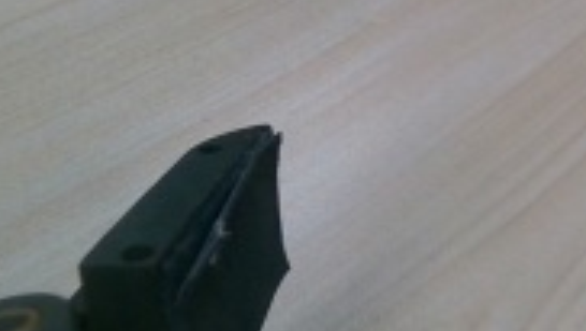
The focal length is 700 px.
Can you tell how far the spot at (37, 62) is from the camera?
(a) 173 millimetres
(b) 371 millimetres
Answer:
(a) 173 millimetres
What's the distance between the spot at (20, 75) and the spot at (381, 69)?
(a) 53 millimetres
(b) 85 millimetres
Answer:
(b) 85 millimetres
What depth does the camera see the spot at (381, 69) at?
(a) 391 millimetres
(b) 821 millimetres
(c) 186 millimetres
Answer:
(c) 186 millimetres
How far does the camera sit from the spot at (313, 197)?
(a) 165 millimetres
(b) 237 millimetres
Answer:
(a) 165 millimetres
